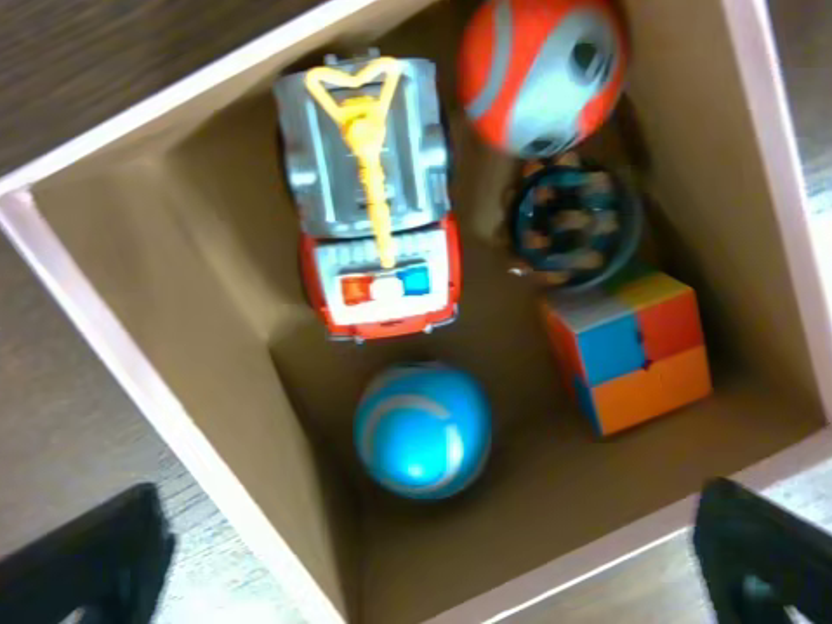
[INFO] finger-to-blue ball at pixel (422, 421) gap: 0.131m
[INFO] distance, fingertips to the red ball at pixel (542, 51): 0.146m
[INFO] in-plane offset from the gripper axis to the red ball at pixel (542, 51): right 0.034m / up 0.068m
